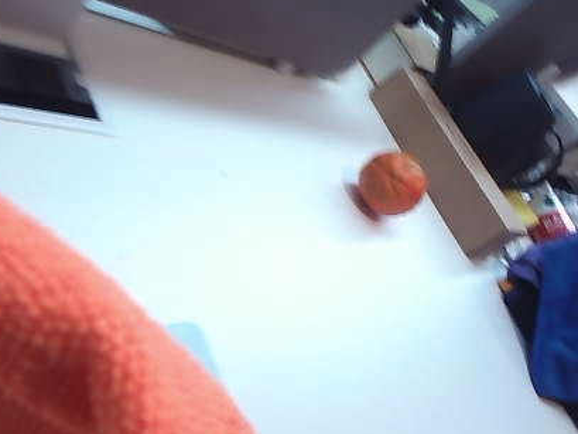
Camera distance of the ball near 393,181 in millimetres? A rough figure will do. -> 718
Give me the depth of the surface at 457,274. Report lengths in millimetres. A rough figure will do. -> 826
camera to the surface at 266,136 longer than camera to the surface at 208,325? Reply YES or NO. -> YES
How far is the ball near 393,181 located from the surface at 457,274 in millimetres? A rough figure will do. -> 184
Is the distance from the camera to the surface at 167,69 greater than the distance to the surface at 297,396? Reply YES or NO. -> YES
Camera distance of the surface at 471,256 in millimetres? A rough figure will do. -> 884
